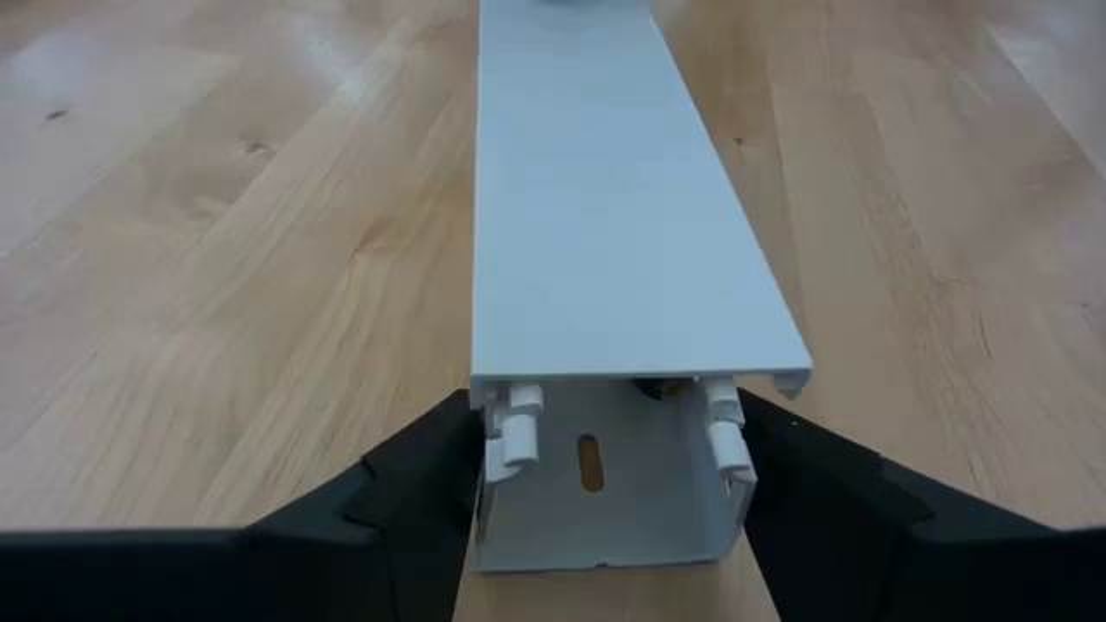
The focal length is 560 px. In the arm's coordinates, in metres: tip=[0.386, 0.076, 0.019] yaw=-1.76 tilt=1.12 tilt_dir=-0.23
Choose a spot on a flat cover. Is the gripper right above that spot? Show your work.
Flat cover: pixel (605, 208)
Going straight down, the gripper lands at: (608, 414)
Offset right in the picture ≈ -0.004 m
Offset up in the picture ≈ 0.023 m
Picture right, in the arm's axes = (cos(yaw), sin(yaw)) = (cos(-1.76), sin(-1.76)) = (-0.188, -0.982)
Picture up, in the arm's axes = (-sin(yaw), cos(yaw)) = (0.982, -0.188)
Move = offset right · picture right + offset up · picture up = -0.004 · (-0.188, -0.982) + 0.023 · (0.982, -0.188) = (0.023, 0.000) m
New position = tip + move = (0.386, 0.076) + (0.023, 0.000) = (0.409, 0.076) m
Distance to move = √(0.023² + 0.000²) = 0.023 m
Lined up (within 0.02 m)? 0.023 ≥ 0.02, so no
